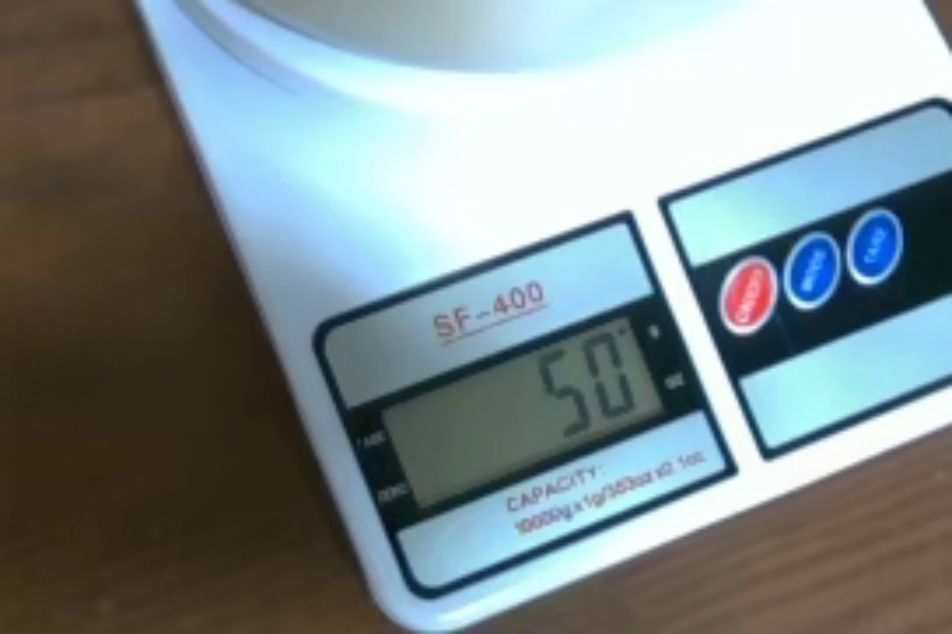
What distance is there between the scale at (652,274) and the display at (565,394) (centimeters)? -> 3.0 centimetres
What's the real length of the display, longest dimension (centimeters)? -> 5.1 centimetres
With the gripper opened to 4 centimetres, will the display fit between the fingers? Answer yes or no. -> yes
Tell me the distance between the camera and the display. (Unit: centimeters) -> 21.7 centimetres
